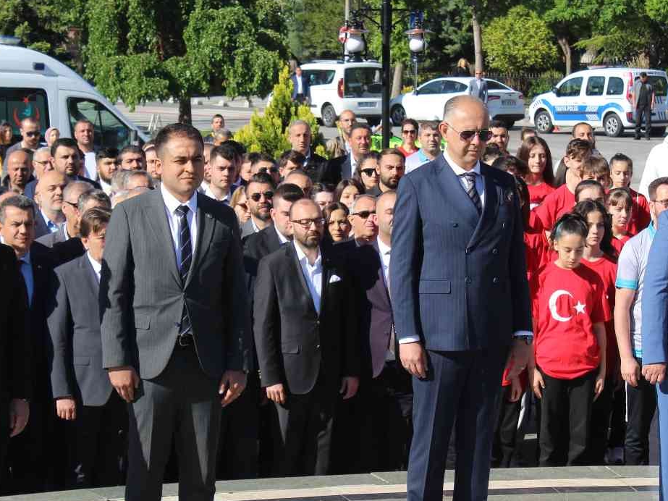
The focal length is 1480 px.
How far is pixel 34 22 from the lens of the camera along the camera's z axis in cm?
4160

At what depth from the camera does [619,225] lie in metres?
10.7

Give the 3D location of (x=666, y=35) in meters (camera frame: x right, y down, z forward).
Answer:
(11.92, -7.68, 53.01)

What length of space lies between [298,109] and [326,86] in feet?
74.8

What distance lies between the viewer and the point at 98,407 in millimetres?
8621

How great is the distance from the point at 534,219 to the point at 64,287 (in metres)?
4.08

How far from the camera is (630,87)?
37.6 meters

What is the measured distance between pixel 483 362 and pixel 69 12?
30265 mm

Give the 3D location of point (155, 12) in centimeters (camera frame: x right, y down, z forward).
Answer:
(-339, -453, 2815)

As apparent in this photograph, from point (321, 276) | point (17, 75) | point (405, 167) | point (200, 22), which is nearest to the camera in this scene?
point (321, 276)

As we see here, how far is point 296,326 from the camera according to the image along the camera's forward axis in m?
8.70

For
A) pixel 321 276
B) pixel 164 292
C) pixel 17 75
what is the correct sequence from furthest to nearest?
1. pixel 17 75
2. pixel 321 276
3. pixel 164 292

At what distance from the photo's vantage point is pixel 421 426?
21.3 ft

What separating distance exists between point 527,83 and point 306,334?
4546 cm

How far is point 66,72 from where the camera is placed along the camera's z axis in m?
20.7

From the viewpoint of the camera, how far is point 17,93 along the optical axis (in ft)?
67.0

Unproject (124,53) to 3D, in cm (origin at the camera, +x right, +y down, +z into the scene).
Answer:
(-405, -382, 2861)

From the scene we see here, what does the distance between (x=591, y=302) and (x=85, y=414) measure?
324 cm

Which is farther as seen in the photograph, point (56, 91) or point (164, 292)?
point (56, 91)

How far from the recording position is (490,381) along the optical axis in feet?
21.2

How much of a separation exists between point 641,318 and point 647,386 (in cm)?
244

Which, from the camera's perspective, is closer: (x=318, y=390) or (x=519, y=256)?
(x=519, y=256)

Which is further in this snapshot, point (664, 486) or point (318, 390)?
point (318, 390)
